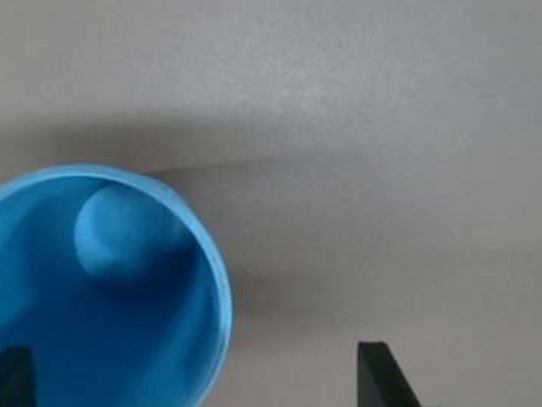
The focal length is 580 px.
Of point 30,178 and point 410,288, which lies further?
point 410,288

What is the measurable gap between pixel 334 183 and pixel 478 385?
0.397 ft

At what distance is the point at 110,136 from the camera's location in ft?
0.849

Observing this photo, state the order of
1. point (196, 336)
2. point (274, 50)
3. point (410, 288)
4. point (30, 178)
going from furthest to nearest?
point (410, 288) > point (274, 50) > point (196, 336) > point (30, 178)

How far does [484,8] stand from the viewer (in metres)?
0.266

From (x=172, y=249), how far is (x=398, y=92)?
12.6 cm

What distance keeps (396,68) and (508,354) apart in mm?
148

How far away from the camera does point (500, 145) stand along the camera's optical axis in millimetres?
277

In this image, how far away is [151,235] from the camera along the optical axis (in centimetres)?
26.6

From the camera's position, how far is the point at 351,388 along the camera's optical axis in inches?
11.40

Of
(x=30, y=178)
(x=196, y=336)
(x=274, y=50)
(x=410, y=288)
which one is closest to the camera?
(x=30, y=178)

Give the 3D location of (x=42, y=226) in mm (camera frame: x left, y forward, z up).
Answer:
(93, 235, -10)

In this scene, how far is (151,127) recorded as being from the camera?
0.853 ft

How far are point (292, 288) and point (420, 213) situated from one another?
6.9 centimetres

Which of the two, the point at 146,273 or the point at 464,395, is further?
the point at 464,395

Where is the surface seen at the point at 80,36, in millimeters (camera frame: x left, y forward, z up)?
(85, 250, 74)

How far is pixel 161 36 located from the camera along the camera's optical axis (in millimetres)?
254

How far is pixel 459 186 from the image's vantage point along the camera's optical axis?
0.279 metres

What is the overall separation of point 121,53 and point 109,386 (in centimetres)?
14.0

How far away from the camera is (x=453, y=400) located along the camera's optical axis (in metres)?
0.296

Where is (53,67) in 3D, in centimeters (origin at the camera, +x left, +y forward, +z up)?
(9.8, 25.1, 6.1)

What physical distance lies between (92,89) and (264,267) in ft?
0.372

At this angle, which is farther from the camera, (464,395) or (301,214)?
(464,395)
